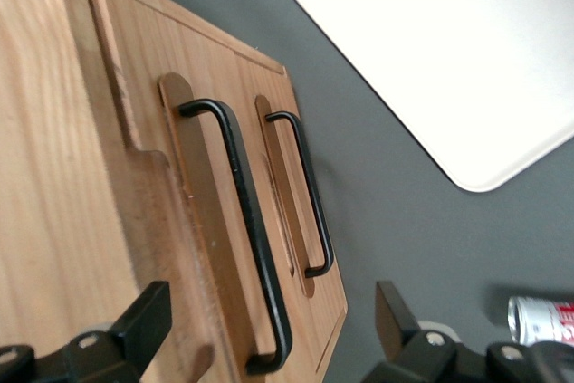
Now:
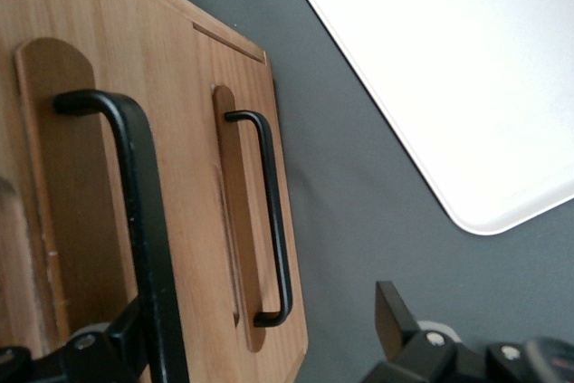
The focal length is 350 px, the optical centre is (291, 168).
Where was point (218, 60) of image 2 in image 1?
[254, 76]
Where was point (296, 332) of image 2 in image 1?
[337, 290]
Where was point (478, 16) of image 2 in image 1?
[452, 16]
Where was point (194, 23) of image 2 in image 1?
[236, 52]
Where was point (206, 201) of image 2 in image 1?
[261, 179]
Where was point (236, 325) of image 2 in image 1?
[292, 277]
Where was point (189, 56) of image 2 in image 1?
[236, 76]
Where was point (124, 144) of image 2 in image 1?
[225, 128]
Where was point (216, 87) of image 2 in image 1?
[256, 96]
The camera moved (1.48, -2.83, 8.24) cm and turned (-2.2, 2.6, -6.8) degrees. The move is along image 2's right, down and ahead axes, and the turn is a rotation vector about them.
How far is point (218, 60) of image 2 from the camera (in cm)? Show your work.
Match in image 1: (254, 76)
Lens distortion: small
Without the rotation = (254, 76) rotated by (2.2, -2.6, 6.8) degrees = (250, 56)
Shift in x = 250 − 218 = 32 px
Pixels from centre = 250 − 291 = -41 px
Depth = (focal length × move right − pixels from centre × move ahead) ÷ shift = (350 × 1.48 − (-41) × 8.24) ÷ 32 = (518 − (-337.84)) ÷ 32 = 855.84 ÷ 32 = 26.7 cm
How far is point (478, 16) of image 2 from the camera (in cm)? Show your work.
Match in image 1: (452, 16)
Lens distortion: small
Without the rotation = (452, 16) rotated by (2.2, -2.6, 6.8) degrees = (453, 22)
Shift in x = 453 − 478 = -25 px
Pixels from centre = 453 − 291 = 162 px
Depth = (focal length × move right − pixels from centre × move ahead) ÷ shift = (350 × 1.48 − 162 × 8.24) ÷ (-25) = (518 − 1334.88) ÷ (-25) = -816.88 ÷ (-25) = 32.7 cm
